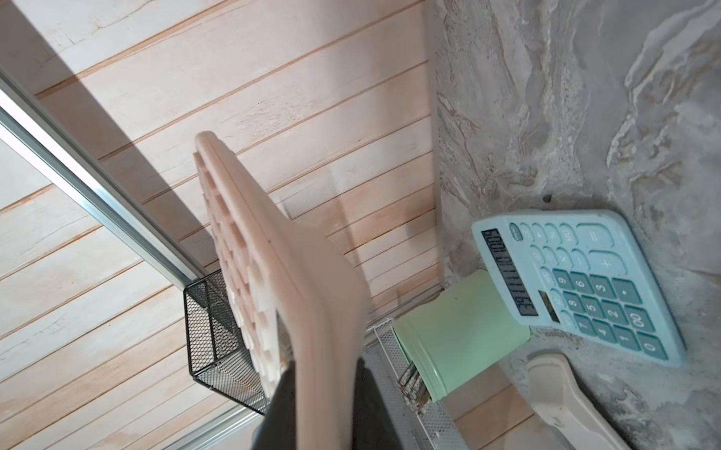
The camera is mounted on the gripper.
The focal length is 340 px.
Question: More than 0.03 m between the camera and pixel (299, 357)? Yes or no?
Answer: Yes

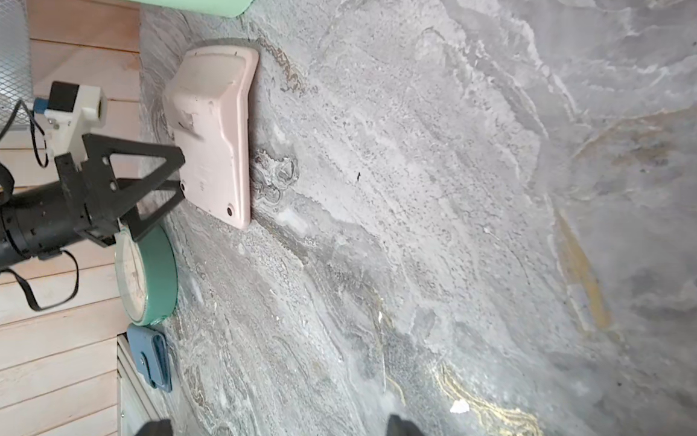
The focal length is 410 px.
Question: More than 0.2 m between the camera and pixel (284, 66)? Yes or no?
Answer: Yes

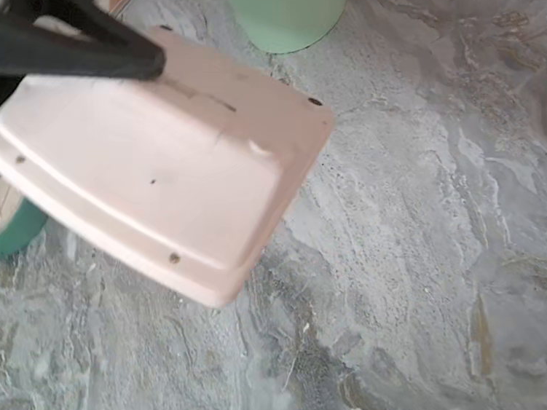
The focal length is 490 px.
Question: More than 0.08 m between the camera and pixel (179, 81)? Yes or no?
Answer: Yes

